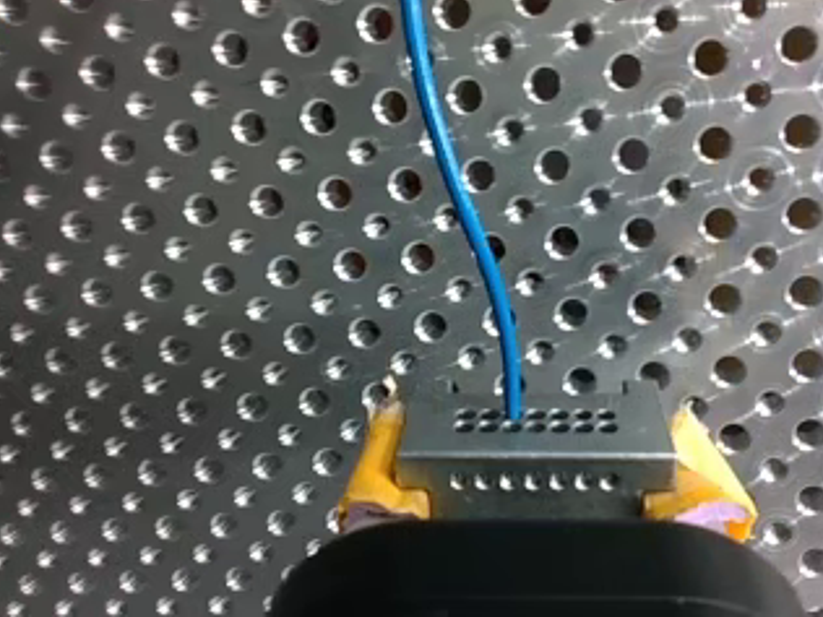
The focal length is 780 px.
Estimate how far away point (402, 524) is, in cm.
8.9
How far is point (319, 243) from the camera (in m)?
0.218
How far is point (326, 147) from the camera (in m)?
0.209
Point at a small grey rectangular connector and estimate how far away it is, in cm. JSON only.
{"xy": [569, 462], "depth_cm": 12.3}
